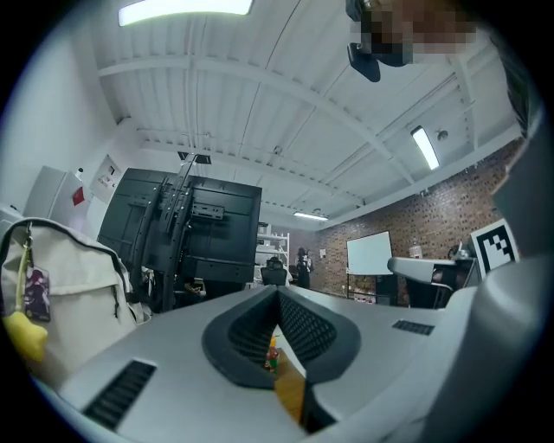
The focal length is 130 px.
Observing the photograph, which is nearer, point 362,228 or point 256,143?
point 256,143

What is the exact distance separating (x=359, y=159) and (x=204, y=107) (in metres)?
3.244

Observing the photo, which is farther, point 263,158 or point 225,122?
point 263,158

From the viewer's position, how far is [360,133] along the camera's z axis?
5.679 feet

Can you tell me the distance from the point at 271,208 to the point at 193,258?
431.0cm

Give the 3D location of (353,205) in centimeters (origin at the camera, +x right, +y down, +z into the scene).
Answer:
(299.5, -56.1, 473.7)

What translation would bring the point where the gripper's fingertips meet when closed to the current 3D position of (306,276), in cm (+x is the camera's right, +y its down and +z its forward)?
(108.3, 209.7, 452.4)

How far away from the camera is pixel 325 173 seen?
3163mm

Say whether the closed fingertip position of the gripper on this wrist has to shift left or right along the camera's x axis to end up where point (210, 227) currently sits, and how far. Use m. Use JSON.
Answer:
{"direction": "left", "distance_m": 0.510}

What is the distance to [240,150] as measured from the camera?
2.551m

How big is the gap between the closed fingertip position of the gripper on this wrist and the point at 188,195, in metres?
0.944

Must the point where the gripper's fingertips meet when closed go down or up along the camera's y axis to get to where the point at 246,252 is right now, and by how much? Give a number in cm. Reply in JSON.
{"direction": "down", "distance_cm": 19.1}

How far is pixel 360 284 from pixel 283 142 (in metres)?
4.347

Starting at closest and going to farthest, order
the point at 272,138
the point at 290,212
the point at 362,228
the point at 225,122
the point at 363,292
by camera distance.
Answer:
the point at 225,122
the point at 272,138
the point at 363,292
the point at 362,228
the point at 290,212

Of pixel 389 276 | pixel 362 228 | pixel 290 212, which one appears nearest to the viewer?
pixel 389 276

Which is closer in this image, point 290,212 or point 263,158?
point 263,158

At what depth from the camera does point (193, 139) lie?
216.6 cm

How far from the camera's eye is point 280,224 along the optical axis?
5.366m

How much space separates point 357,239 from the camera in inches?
139.83

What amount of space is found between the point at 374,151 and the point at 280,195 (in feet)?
9.950

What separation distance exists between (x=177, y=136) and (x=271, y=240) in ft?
13.901

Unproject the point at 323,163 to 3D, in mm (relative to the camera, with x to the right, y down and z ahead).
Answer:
(1052, -1314, 2800)

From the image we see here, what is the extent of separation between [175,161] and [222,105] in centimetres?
211.5

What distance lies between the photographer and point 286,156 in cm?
268.3

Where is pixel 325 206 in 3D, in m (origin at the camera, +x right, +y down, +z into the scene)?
(1.880, -0.531, 5.023)

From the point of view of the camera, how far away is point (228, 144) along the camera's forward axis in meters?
2.374

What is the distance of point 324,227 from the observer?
595.7cm
